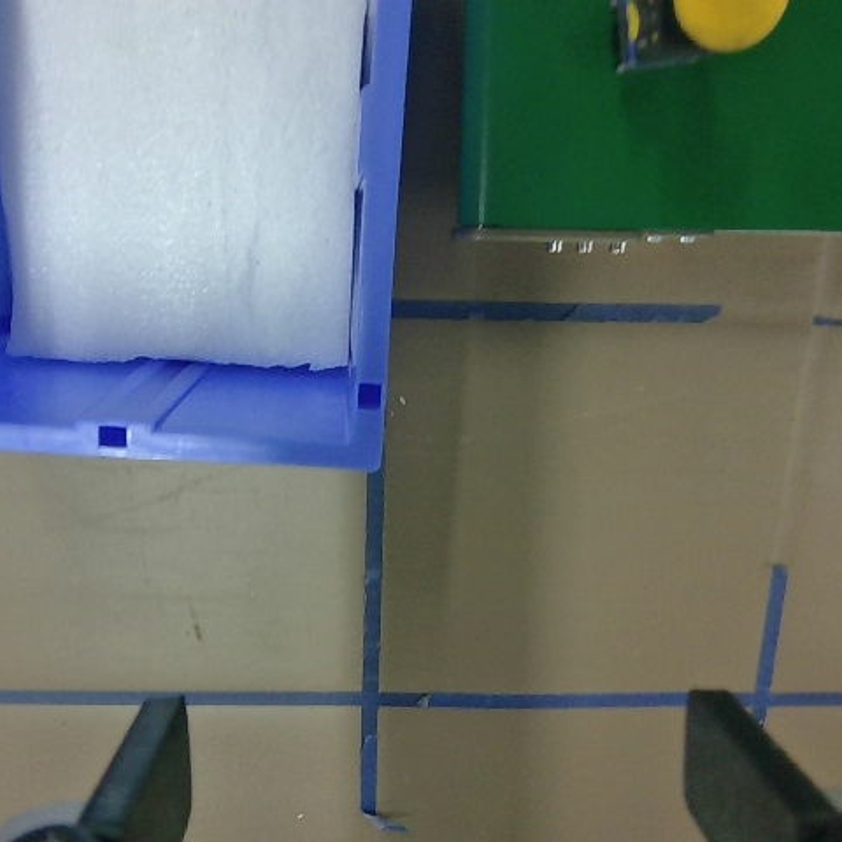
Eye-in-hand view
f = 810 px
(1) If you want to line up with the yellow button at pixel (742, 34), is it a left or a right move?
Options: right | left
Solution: right
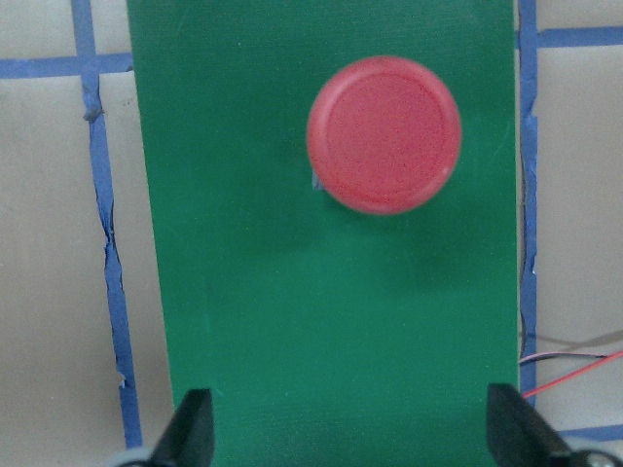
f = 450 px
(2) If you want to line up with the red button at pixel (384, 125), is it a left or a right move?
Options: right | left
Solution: right
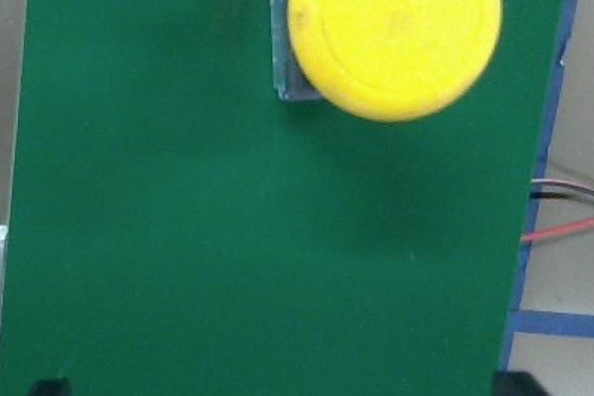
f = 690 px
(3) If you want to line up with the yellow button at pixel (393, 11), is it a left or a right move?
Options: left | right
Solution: right
